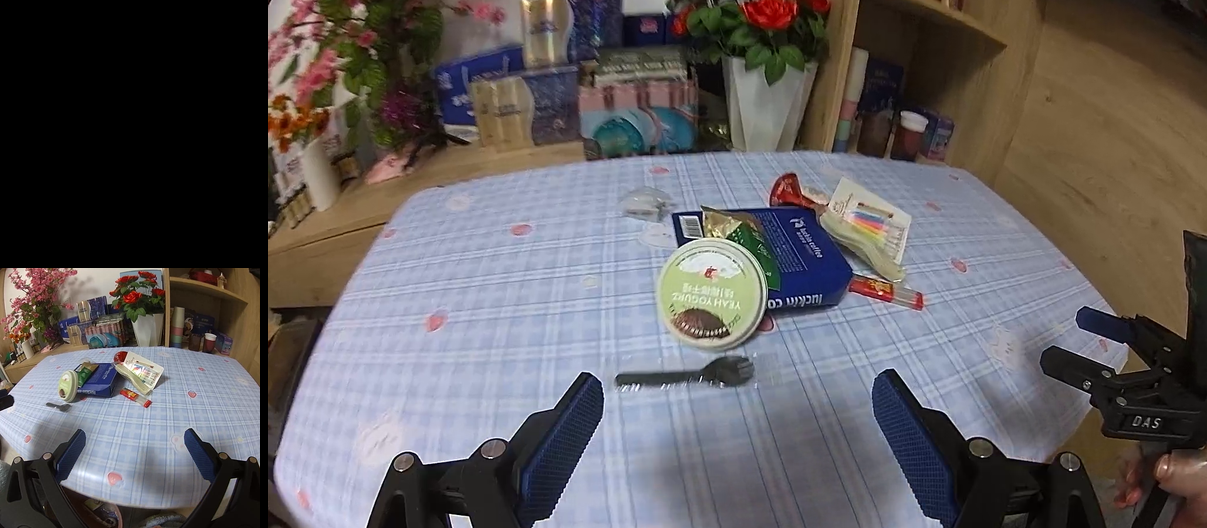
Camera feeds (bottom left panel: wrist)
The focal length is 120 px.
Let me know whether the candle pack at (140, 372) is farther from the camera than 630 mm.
nope
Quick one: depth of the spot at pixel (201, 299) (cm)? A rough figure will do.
52 cm
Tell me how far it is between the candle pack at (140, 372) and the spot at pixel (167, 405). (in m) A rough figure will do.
0.11 m
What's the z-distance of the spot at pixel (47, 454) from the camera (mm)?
66 mm
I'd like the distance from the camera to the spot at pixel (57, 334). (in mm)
864 mm
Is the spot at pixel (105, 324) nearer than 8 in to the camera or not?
nope
